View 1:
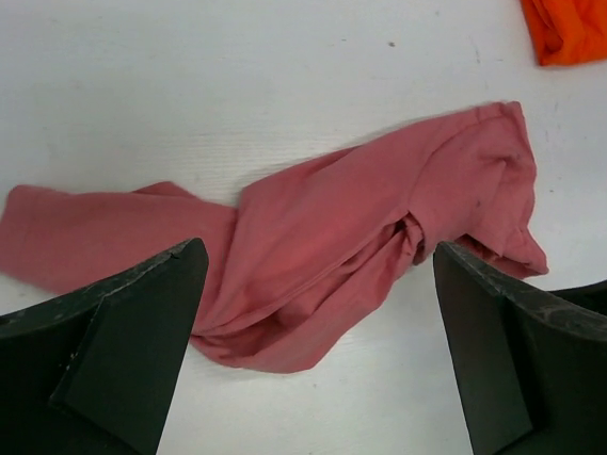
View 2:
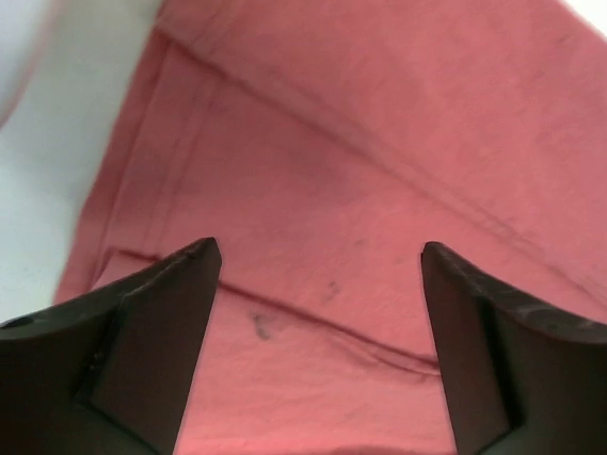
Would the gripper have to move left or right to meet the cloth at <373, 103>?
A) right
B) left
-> A)
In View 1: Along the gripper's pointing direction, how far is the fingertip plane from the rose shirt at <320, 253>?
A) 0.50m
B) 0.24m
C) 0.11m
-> C)
